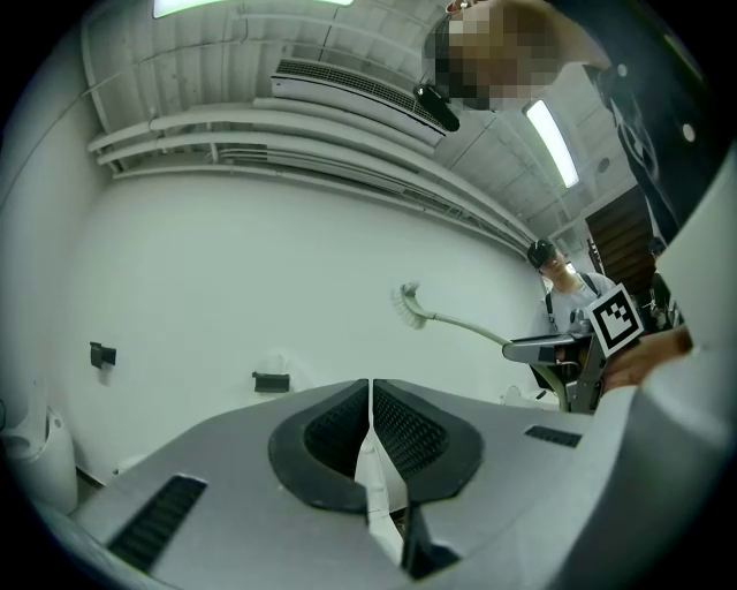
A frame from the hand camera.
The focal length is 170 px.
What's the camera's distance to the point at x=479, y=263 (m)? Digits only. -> 1.857
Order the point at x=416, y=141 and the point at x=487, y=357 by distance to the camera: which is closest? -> point at x=416, y=141
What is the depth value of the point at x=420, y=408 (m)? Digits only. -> 0.070
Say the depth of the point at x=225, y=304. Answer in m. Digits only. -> 0.811
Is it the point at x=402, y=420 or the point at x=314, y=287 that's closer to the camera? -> point at x=402, y=420
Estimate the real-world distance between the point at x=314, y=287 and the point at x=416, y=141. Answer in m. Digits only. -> 1.332
